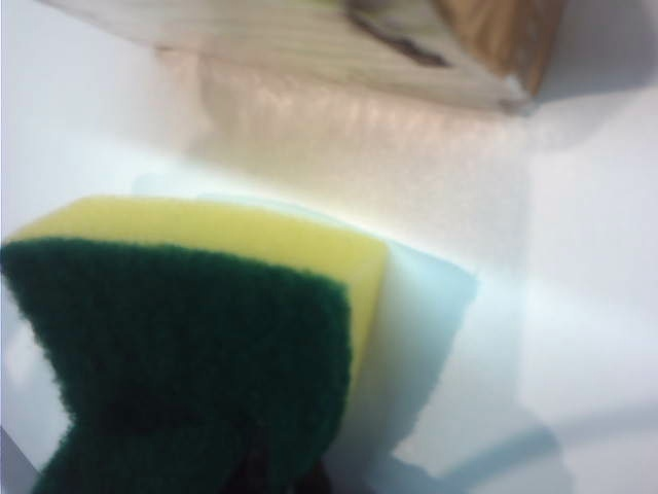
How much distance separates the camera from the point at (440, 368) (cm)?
~7.1 centimeters

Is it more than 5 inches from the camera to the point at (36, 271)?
No

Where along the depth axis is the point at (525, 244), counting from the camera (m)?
~0.061 meters

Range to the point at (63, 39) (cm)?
~11.4 centimeters

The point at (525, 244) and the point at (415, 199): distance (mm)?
~17 millimeters

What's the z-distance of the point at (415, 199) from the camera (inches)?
~2.8 inches

